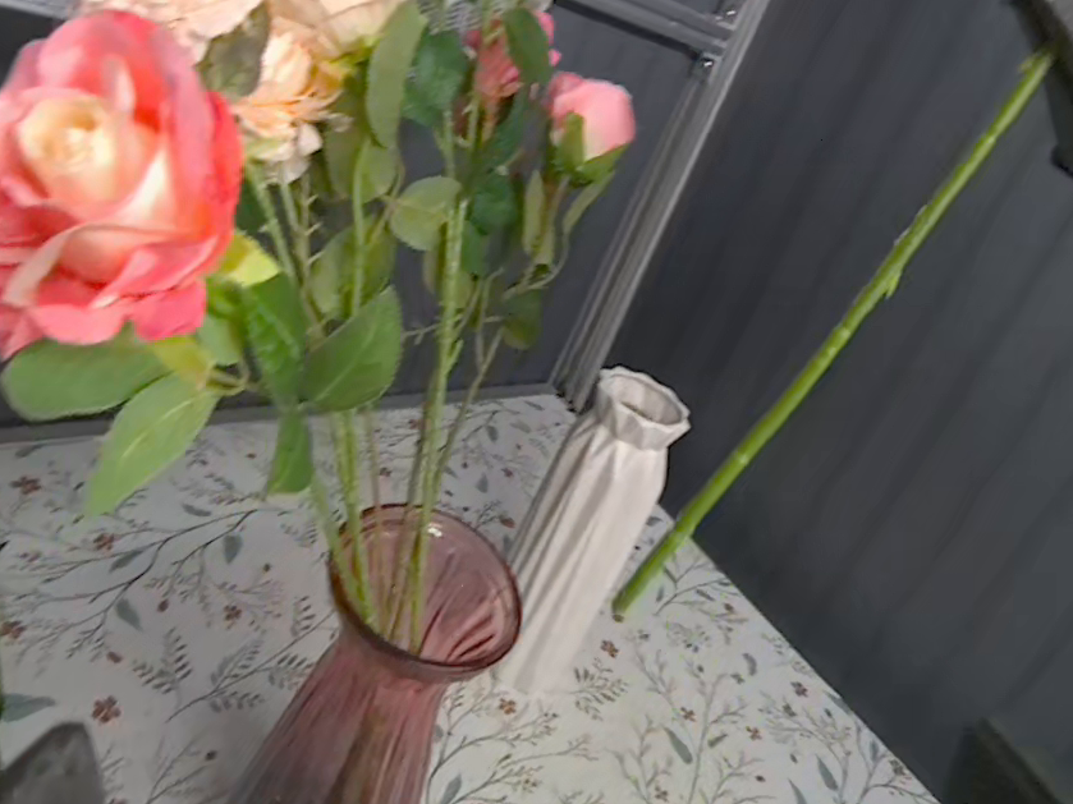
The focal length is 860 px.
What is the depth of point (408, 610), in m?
0.44
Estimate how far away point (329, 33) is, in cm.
36.3
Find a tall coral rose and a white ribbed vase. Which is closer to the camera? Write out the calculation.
Tall coral rose: at (83, 235), depth ≈ 19.0 cm
White ribbed vase: at (595, 502), depth ≈ 60.3 cm
Depths: 19.0 < 60.3
Answer: tall coral rose
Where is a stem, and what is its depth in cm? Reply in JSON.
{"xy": [1039, 65], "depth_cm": 25.1}
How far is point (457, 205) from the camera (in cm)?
42.0
